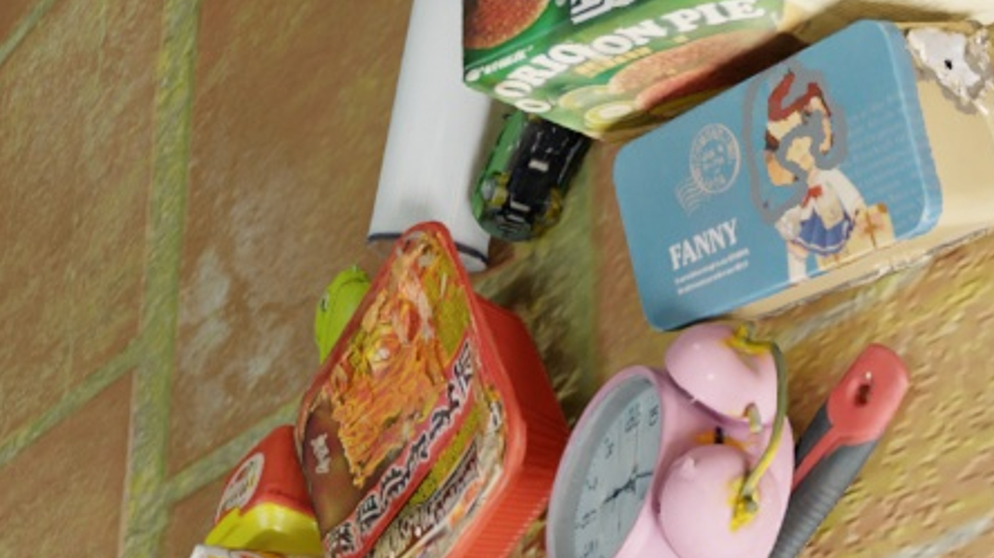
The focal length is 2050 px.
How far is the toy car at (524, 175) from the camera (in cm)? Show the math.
Opposite edges: (548, 120), (500, 241)
Actual span ≈ 6.7 cm
Span in the image = √((548 − 500)² + (241 − 120)²) = 130 px
Distance from the camera = focal length × actual span / span in the image = 2050 × 6.7 / 130 = 105.7 cm
